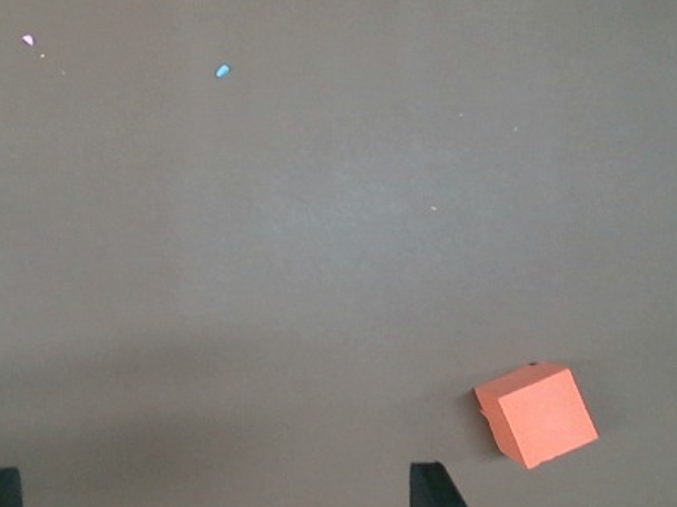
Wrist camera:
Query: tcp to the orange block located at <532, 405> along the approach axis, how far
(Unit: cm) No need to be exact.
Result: 33 cm
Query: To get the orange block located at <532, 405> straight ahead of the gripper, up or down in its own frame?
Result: down
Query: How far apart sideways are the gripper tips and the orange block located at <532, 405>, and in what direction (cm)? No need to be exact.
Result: 22 cm right
